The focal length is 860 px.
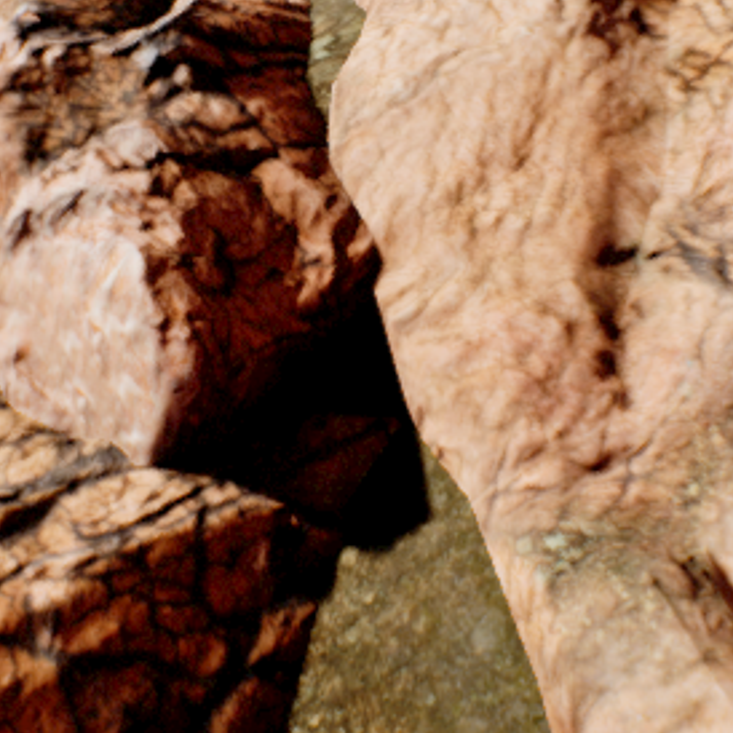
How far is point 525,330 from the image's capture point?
17129mm

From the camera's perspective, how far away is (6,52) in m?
20.0

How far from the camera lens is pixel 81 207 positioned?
17.9m

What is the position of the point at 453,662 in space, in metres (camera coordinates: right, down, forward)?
(1.39, 4.80, 16.25)

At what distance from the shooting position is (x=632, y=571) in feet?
47.1

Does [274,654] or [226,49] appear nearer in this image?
[274,654]

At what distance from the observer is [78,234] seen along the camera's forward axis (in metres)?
17.7

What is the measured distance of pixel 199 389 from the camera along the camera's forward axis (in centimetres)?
1677

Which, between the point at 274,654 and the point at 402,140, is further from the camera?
the point at 402,140

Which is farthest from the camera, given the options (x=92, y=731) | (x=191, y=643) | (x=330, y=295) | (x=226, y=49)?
(x=226, y=49)

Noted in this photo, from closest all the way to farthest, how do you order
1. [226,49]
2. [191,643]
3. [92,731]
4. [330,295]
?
[92,731]
[191,643]
[330,295]
[226,49]

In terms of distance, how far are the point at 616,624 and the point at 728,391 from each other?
14.5 ft

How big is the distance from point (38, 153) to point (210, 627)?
36.3ft

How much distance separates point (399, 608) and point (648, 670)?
15.2 feet

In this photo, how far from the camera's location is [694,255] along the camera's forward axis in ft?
53.6

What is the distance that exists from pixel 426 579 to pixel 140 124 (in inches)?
445

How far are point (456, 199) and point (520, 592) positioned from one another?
298 inches

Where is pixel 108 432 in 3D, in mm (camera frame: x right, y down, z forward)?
(-5570, 1245, 18615)

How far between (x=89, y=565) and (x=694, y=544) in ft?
33.7

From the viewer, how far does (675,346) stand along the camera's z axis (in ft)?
53.6

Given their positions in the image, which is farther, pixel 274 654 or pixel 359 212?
pixel 359 212

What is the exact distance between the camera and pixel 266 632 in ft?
55.3

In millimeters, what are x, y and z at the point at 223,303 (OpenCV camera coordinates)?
(-2931, -1371, 17208)
